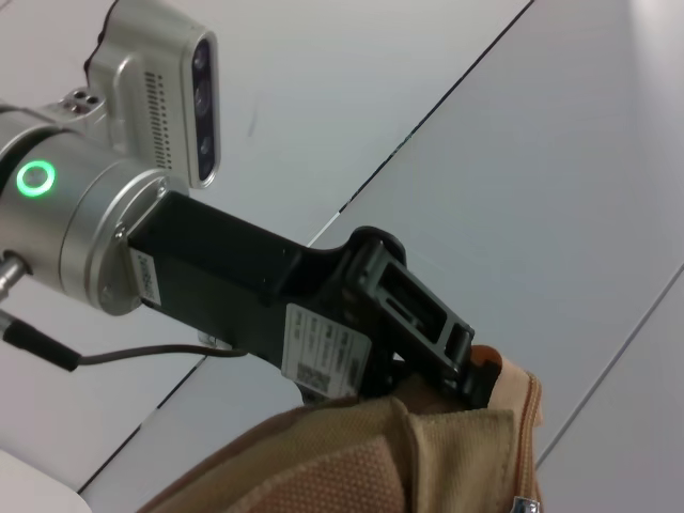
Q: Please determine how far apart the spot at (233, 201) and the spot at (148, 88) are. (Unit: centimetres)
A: 43.6
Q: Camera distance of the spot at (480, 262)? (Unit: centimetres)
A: 67.1
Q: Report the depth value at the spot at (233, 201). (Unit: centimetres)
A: 73.3
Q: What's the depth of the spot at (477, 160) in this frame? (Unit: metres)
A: 0.761
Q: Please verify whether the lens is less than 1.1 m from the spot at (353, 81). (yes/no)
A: Yes
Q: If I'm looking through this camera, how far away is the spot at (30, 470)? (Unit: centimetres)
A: 64.7
